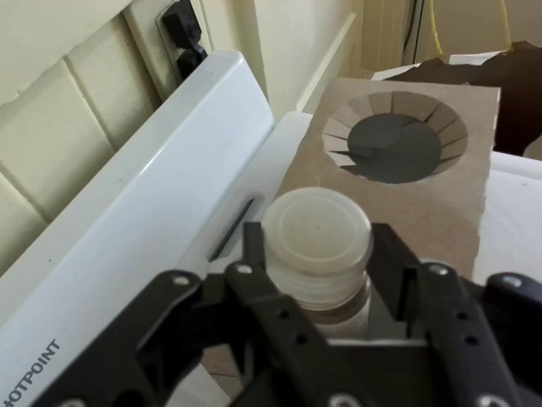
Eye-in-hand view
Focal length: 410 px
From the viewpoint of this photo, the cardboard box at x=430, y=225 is 21.9 cm away.
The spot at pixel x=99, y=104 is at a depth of 32.0 cm.
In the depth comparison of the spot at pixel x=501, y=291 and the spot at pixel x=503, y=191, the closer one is the spot at pixel x=501, y=291.
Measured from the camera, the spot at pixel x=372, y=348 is 9.6 cm away.
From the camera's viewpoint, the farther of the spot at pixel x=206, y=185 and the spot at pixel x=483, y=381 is the spot at pixel x=206, y=185.
